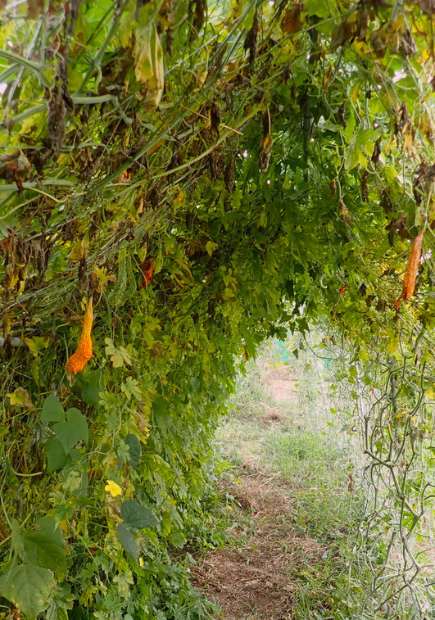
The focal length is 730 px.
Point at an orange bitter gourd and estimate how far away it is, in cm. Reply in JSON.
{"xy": [411, 269], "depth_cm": 145.7}
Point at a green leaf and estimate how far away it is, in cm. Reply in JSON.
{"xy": [45, 546], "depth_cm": 168.0}
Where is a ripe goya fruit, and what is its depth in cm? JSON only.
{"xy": [83, 344], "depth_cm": 157.5}
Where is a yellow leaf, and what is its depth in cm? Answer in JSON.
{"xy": [149, 62], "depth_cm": 115.2}
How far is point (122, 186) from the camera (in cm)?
155.4
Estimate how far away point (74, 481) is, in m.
1.755
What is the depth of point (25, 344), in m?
1.839
